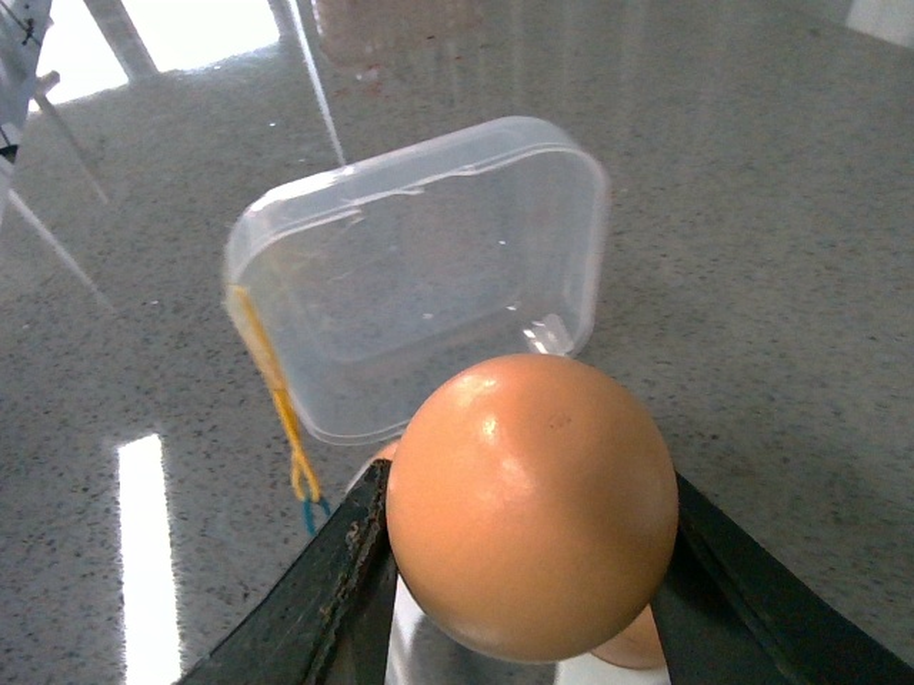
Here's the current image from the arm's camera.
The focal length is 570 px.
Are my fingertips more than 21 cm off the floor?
No
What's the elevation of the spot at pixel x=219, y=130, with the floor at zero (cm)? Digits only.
0.0
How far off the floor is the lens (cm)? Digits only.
20.3
